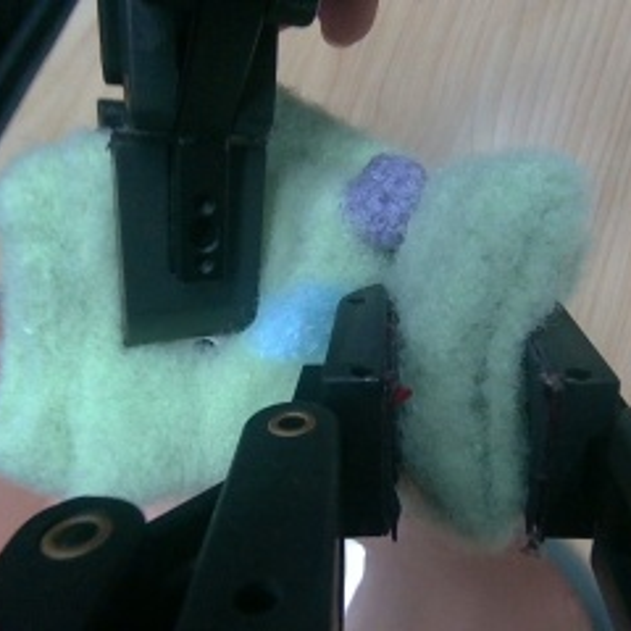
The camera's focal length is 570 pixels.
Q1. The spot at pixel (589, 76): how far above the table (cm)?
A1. about 0.0 centimetres

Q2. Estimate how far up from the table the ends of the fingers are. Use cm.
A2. about 11.6 centimetres

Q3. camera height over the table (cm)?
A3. about 22.2 centimetres

